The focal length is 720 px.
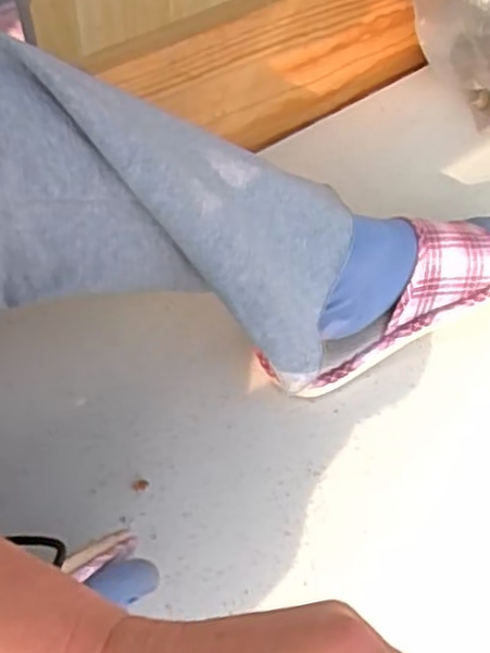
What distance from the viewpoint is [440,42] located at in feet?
2.41

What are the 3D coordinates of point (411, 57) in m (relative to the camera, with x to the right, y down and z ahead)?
(0.196, -0.318, 0.811)

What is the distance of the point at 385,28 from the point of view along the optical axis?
762 mm

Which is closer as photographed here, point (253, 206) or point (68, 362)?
point (253, 206)

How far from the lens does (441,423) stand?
55.6 cm

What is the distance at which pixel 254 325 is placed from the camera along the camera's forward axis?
474mm

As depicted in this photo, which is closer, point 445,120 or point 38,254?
point 38,254

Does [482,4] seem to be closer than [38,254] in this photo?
No

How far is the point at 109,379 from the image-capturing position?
23.70 inches

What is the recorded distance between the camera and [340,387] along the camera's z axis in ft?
1.91

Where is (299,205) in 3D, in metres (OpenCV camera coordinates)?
(0.039, -0.087, 0.511)

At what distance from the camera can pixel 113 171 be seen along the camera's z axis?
40.5cm

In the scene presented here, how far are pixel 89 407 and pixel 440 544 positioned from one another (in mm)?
283

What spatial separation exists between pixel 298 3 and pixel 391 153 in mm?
181

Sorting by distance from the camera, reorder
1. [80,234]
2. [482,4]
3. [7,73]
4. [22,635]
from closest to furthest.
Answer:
[22,635] → [7,73] → [80,234] → [482,4]

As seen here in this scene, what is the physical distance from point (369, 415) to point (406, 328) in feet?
0.25

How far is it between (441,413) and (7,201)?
353 millimetres

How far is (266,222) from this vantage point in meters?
0.49

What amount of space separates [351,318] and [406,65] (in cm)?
40.7

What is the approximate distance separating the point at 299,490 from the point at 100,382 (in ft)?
0.60

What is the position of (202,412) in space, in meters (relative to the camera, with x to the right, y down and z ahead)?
(-0.032, 0.066, 0.582)

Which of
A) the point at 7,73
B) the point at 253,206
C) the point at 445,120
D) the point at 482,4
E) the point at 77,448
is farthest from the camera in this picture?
the point at 445,120

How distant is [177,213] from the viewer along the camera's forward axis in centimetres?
42.1
